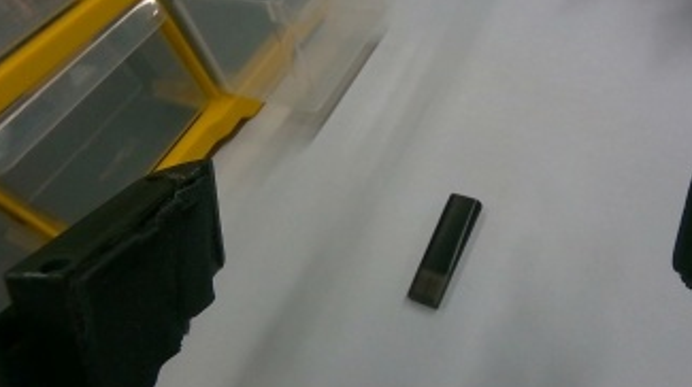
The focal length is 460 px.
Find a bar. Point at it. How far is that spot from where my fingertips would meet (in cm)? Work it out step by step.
Where the fingertips would meet: at (444, 192), depth ~ 11.4 cm
Bar: at (443, 249), depth ~ 23.2 cm
Ahead = object depth - fingertip depth = 23.2 - 11.4 = 11.8 cm
Right of the fingertips ~ 1.0 cm
Down from the fingertips ~ 3.7 cm
Distance = sqrt(ahead**2 + right**2 + down**2) = sqrt(11.8**2 + 1.0**2 + 3.7**2) = 12.4 cm
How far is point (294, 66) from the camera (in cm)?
25.6
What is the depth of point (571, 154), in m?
0.27
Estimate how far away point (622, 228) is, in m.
0.23
